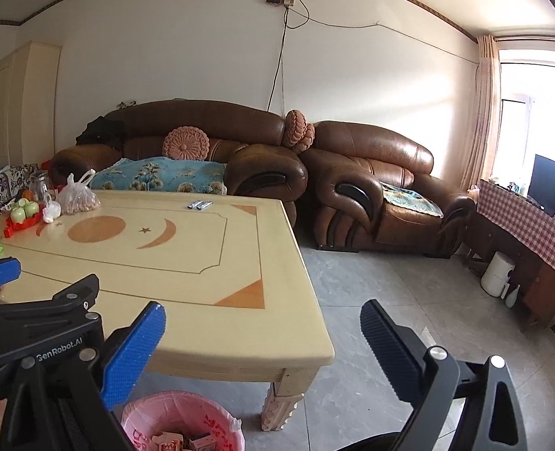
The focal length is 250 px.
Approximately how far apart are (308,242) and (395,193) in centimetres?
75.8

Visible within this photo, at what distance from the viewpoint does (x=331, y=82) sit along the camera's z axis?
1.985 meters

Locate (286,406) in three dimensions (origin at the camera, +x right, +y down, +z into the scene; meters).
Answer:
(0.030, 0.436, 0.474)

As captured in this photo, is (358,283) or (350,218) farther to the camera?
(350,218)

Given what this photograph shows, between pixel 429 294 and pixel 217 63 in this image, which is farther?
pixel 217 63

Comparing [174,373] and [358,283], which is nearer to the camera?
[174,373]

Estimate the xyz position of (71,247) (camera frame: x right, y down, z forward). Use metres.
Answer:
(-0.574, 0.056, 0.505)

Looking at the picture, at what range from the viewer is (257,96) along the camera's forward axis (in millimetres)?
1992

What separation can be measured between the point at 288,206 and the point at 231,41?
1656 millimetres

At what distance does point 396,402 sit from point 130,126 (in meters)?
2.500

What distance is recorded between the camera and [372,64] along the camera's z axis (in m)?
1.921

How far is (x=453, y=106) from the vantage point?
6.879 ft

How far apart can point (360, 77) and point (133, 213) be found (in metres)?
2.272

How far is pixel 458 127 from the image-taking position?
219.9cm

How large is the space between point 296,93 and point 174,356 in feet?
7.312

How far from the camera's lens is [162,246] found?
60.1 centimetres

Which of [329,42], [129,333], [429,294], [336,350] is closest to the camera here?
[129,333]

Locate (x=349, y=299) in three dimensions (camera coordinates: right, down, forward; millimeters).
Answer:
(389, 390, 1225)

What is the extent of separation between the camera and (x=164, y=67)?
176.2cm

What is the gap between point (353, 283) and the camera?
1365 millimetres

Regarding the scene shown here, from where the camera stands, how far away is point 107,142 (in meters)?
1.536

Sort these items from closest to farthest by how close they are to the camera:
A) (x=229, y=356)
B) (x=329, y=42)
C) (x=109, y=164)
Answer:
1. (x=229, y=356)
2. (x=109, y=164)
3. (x=329, y=42)

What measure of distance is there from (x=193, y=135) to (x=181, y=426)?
1781 mm
